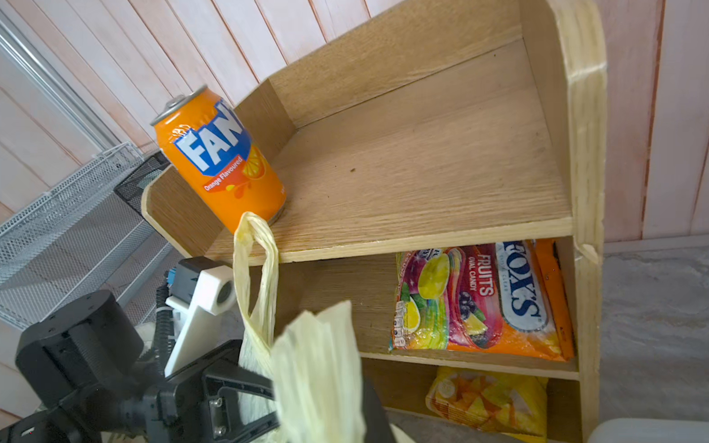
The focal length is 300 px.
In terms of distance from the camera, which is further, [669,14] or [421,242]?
[669,14]

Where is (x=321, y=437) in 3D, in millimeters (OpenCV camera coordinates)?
(-8, 47, 68)

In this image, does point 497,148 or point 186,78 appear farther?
point 186,78

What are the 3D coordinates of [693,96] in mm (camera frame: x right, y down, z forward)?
(378, -131, 359)

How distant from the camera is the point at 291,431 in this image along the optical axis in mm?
71

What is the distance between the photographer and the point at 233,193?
0.798 feet

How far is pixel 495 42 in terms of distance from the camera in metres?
0.322

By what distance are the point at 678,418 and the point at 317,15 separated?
59.5 cm

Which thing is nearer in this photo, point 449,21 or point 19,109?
point 449,21

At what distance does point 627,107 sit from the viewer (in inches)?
15.06

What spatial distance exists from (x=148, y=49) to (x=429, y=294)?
601mm

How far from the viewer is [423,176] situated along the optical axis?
8.84 inches

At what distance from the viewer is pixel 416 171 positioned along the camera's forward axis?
9.18 inches

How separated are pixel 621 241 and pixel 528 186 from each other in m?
0.449

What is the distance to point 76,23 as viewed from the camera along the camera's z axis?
51.7 cm

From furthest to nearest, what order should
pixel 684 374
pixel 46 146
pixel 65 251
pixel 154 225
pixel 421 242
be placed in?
pixel 46 146 > pixel 65 251 > pixel 684 374 > pixel 154 225 > pixel 421 242

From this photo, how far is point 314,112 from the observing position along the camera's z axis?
17.04 inches

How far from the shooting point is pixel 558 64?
123 mm

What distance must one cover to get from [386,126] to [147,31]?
1.547 ft

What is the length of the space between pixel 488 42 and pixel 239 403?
402mm

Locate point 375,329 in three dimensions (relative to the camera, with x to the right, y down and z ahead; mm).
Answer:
(22, 113, 333)

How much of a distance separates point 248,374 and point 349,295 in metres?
0.172

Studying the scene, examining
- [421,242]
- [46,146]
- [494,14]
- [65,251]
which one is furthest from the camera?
[46,146]
